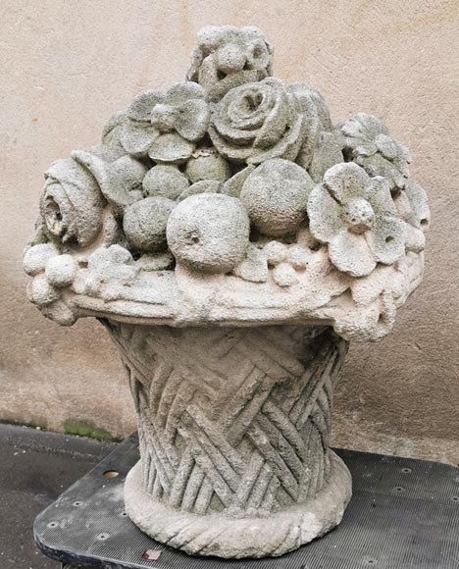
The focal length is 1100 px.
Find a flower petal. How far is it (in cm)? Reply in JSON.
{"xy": [324, 215], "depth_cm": 109.5}
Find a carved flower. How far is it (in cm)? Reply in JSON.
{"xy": [356, 220], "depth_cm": 109.0}
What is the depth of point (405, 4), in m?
1.569
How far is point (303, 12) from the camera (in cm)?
162.8
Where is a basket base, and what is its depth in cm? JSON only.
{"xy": [240, 529], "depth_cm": 120.9}
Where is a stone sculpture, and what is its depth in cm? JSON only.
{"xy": [231, 289], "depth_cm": 110.3}
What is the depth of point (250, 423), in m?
1.200
